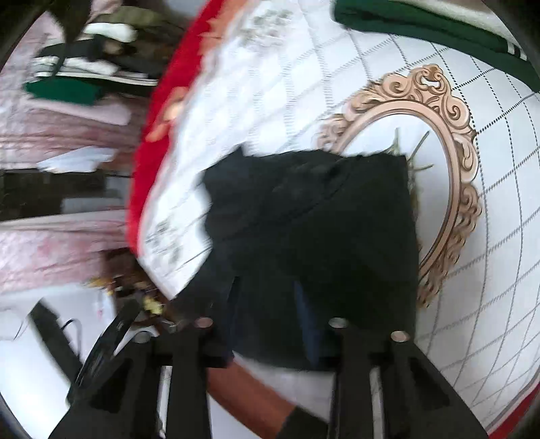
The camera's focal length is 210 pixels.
farther object (pixel 416,211 | pixel 334,150): pixel 334,150
pixel 406,136 depth beyond pixel 209,353 (millimeters): 107
nearest pick (pixel 432,179, pixel 317,347): pixel 317,347
pixel 419,107 / pixel 209,353 distance (millimeters): 278
pixel 419,107 z distance from camera (millimeters): 152
